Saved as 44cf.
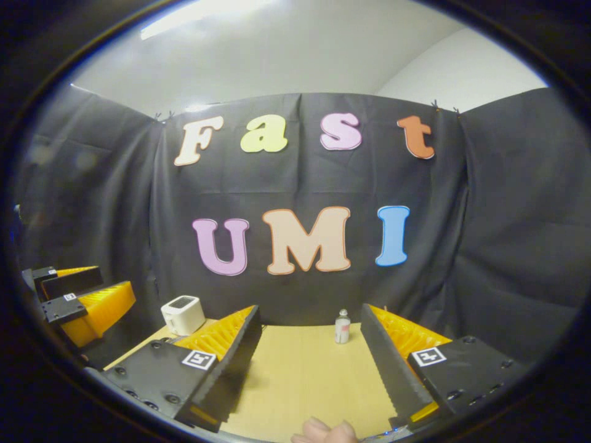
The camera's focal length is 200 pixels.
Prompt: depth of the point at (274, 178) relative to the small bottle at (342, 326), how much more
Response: 18.2 cm

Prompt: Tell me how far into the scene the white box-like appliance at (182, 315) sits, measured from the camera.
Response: 65.0 cm

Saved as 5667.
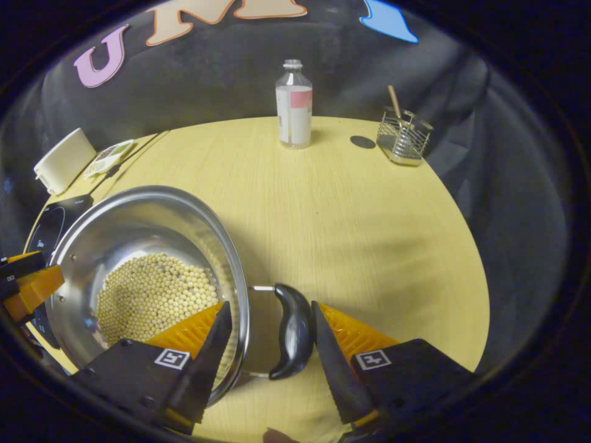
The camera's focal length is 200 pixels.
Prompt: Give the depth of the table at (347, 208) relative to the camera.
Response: 25.9 cm

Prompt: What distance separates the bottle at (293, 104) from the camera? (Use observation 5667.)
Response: 26.5 cm

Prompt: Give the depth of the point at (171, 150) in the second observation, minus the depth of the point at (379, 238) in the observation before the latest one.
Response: -46.5 cm

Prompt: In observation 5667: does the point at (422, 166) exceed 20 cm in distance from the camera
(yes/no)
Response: yes

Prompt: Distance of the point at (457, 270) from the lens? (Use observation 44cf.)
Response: 75.5 cm

